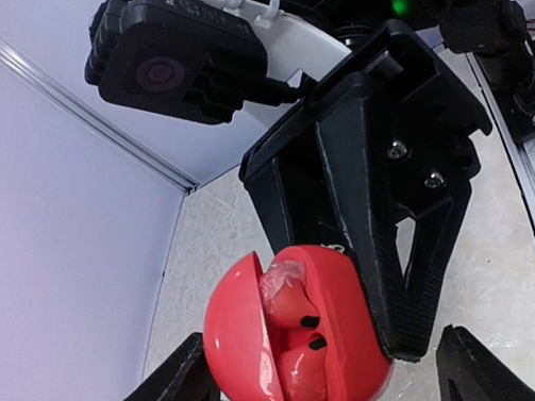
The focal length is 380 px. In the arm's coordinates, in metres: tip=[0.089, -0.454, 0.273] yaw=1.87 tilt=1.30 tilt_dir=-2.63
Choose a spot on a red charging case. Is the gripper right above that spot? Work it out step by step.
Red charging case: at (276, 365)
Going straight down, the gripper lands at: (328, 349)
Offset right in the image ~ 0.001 m
Offset up in the image ~ -0.009 m
Image right, in the arm's axes = (cos(yaw), sin(yaw)) = (cos(1.87), sin(1.87)) = (-0.295, 0.956)
Image up, in the arm's axes = (-sin(yaw), cos(yaw)) = (-0.956, -0.295)
Move = offset right * image right + offset up * image up = 0.001 * (-0.295, 0.956) + (-0.009) * (-0.956, -0.295) = (0.008, 0.004) m
Goal = tip + move = (0.089, -0.454) + (0.008, 0.004) = (0.097, -0.450) m
Length of the move = sqrt(0.008**2 + 0.004**2) = 0.009 m
Lined up (within 0.02 m)? 0.009 < 0.02, so yes
